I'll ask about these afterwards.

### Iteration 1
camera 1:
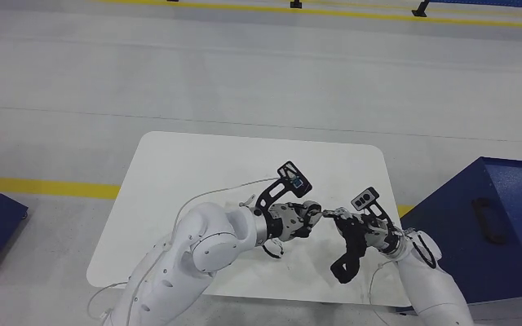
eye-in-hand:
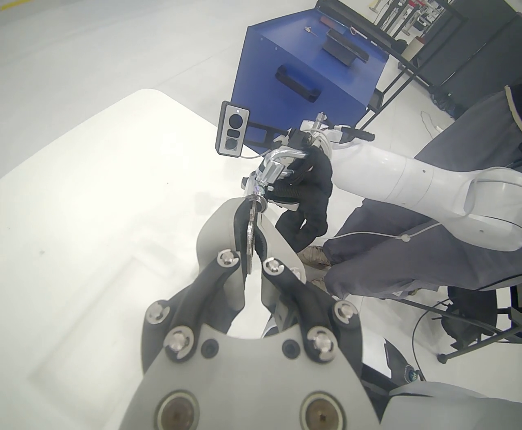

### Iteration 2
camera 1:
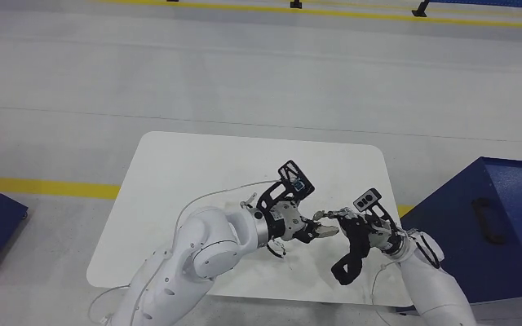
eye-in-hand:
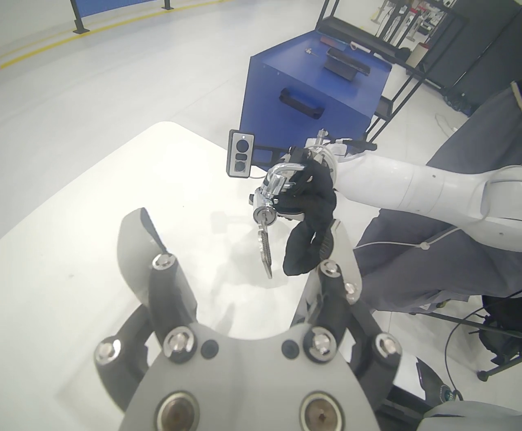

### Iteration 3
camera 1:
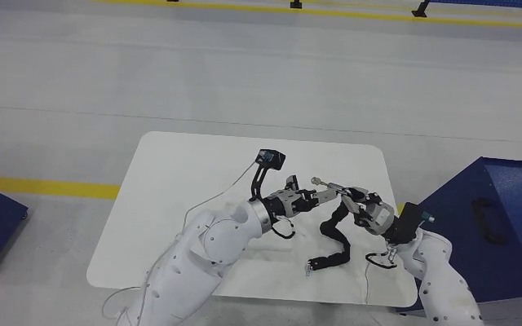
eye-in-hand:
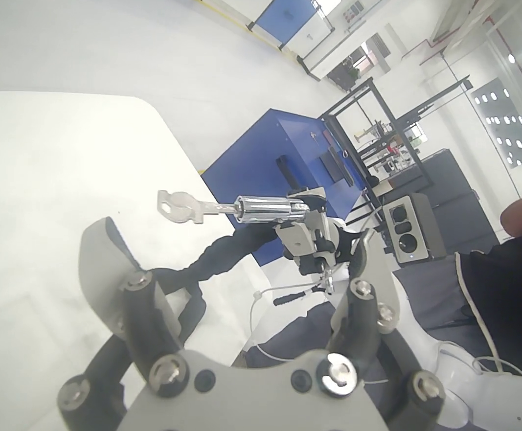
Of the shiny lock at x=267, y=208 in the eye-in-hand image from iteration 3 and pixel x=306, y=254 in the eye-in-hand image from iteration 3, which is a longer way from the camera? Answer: Pixel x=306, y=254 in the eye-in-hand image from iteration 3 is deeper.
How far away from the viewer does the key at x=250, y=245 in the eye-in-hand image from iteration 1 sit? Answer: It's about 0.12 metres away.
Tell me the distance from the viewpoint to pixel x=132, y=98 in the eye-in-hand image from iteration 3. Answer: The camera is 0.54 metres from pixel x=132, y=98 in the eye-in-hand image from iteration 3.
